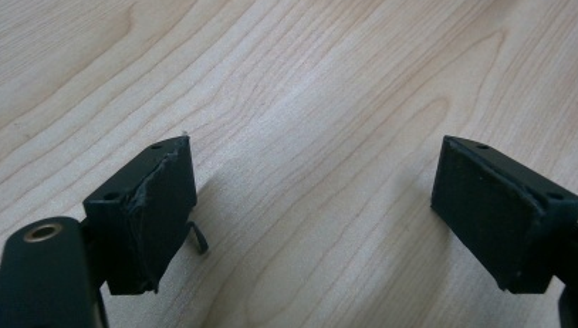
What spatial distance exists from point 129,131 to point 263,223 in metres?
0.060

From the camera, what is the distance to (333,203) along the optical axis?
100mm

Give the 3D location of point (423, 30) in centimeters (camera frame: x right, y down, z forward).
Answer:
(5.8, -5.8, 13.2)

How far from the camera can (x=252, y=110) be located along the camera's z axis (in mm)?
115

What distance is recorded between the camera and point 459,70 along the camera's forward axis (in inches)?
4.83

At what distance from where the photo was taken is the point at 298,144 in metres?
0.109

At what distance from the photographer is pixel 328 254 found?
0.306 ft

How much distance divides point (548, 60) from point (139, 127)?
0.164 metres

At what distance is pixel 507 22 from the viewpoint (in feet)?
0.440

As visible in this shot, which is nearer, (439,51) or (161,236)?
(161,236)

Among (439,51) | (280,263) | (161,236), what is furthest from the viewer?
(439,51)

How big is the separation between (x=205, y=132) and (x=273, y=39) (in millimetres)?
51

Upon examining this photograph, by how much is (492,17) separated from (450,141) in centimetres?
9.5

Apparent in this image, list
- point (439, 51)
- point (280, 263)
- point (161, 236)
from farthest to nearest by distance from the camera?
point (439, 51) → point (280, 263) → point (161, 236)

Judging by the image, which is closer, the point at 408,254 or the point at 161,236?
the point at 161,236

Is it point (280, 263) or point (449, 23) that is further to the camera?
point (449, 23)

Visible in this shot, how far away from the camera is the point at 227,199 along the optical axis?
10.1 cm

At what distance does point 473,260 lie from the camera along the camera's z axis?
92mm

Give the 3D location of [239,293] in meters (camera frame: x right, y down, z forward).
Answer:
(-0.014, 0.037, 0.089)

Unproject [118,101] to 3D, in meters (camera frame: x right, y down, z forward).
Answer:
(-0.065, -0.024, 0.117)

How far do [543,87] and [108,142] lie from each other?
6.53 inches

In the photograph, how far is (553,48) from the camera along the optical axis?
12.8cm
